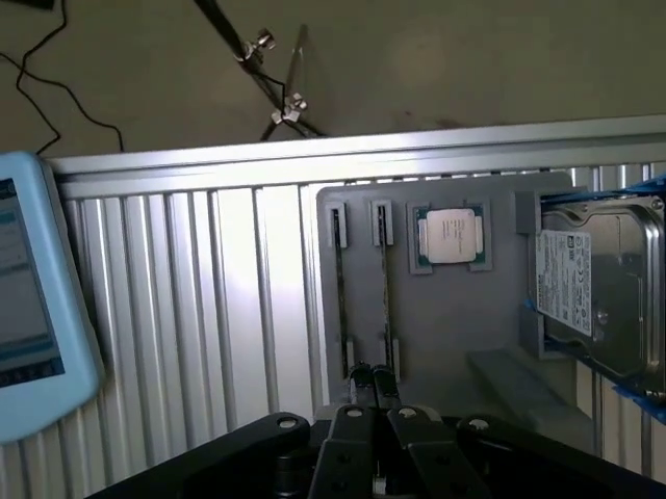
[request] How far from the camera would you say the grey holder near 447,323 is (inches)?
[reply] 13.3 inches
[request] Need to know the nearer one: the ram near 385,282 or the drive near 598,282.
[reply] the drive
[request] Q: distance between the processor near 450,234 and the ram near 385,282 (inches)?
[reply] 2.5 inches
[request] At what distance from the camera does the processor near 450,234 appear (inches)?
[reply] 12.6 inches
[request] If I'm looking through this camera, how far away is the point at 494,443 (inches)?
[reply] 3.7 inches
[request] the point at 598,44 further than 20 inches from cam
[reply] yes
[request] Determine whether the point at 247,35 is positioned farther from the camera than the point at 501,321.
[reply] yes
